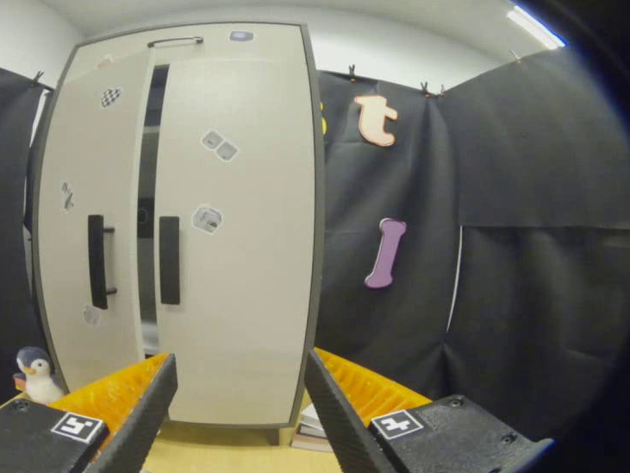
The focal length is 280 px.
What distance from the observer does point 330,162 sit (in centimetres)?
100.4

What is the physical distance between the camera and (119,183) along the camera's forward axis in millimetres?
312

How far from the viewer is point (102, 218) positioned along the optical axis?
30.5cm

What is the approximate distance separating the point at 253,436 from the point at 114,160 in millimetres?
757

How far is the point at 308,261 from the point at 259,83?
345 millimetres

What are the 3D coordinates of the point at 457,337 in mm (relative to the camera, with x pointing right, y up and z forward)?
(643, -453, 992)

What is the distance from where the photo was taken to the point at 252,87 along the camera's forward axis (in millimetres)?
389

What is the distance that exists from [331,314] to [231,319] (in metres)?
0.680

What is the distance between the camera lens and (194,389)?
38.5 cm

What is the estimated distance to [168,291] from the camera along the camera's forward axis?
0.351 metres

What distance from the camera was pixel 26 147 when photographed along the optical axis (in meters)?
0.453

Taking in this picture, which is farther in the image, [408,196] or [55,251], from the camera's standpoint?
[408,196]

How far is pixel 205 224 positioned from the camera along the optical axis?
374 mm

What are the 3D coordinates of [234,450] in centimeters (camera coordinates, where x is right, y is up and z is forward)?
(-13.7, -58.0, 44.9)

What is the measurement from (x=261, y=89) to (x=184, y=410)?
2.216 feet

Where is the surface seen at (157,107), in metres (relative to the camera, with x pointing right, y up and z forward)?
(-0.240, 0.252, 0.356)

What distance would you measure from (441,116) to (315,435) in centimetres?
138.6

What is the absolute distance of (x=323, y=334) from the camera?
1020 millimetres

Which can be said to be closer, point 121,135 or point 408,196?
point 121,135

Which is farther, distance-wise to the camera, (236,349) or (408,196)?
(408,196)

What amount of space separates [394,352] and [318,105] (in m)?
1.089
